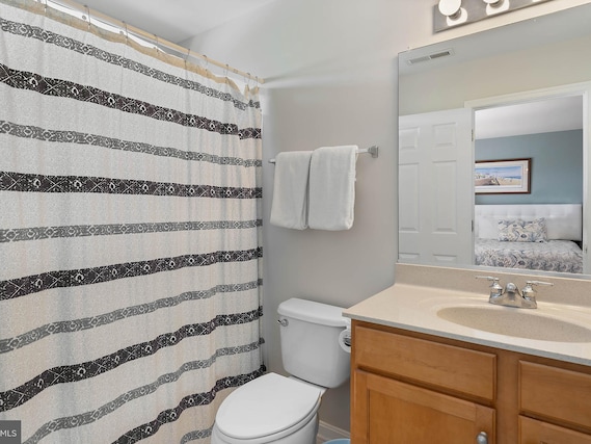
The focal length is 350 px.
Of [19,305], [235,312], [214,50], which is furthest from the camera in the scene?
[214,50]

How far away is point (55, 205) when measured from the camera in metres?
1.25

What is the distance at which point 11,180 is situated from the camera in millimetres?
1127

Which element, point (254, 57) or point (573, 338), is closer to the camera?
point (573, 338)

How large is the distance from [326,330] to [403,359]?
573 millimetres

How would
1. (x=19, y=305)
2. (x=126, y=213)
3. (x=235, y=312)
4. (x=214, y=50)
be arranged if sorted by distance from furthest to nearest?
(x=214, y=50) > (x=235, y=312) > (x=126, y=213) > (x=19, y=305)

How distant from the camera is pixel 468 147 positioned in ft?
5.04

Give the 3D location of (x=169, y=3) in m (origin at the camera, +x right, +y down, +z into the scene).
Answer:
(-0.74, -1.27, 2.01)

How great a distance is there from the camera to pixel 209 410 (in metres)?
1.81

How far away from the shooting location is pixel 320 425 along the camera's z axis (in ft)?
6.39

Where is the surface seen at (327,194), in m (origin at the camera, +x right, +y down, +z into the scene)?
(0.16, -0.14, 1.76)

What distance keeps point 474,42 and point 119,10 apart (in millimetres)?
1973

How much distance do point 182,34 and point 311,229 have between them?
65.8 inches

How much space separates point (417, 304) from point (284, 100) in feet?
4.43

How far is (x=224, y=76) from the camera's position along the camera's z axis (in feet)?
6.51

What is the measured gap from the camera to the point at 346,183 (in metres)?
1.71

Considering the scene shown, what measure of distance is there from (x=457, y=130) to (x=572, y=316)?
0.83 m

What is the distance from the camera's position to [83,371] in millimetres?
1309

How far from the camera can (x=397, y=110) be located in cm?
168

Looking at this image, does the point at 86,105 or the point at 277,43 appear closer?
the point at 86,105

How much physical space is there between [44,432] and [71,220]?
760mm

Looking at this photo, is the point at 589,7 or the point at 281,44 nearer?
the point at 589,7

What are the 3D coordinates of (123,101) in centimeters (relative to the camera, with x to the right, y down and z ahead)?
(-73, -51, 145)
